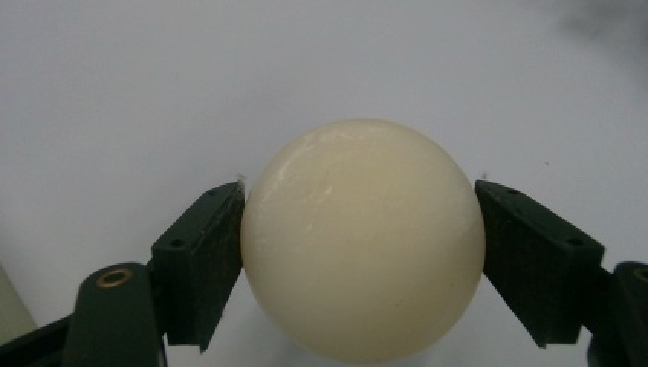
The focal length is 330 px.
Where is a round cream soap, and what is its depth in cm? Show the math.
Position in the image: (362, 240)
Edge pixels: (242, 240), (483, 240)
Size in the image = 483 - 242 = 241 px
Physical size ~ 6.2 cm
Distance from the camera = focal length * physical size / size in the image = 330 * 6.2 / 241 = 8.5 cm
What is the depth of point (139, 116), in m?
0.197
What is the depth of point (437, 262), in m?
0.079
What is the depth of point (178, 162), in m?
0.184
